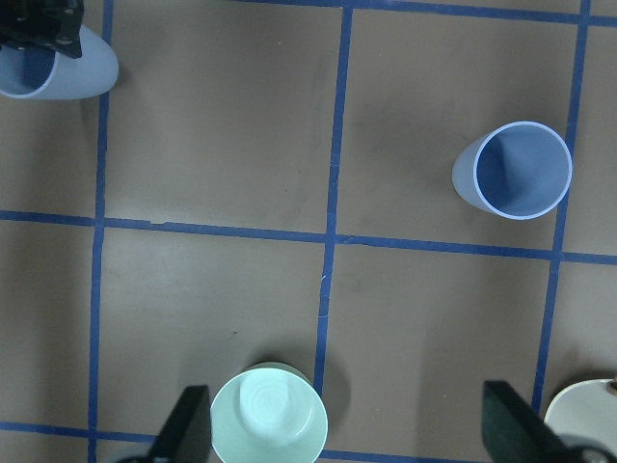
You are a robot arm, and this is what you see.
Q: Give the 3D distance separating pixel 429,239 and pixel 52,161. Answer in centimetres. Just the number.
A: 40.4
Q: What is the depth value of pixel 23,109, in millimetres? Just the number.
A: 465
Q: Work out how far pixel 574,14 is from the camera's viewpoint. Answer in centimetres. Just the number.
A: 44.4
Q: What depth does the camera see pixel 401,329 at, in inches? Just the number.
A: 18.9
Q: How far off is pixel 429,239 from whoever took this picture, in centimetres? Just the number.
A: 47.0
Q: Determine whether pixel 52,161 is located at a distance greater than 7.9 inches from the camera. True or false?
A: True.
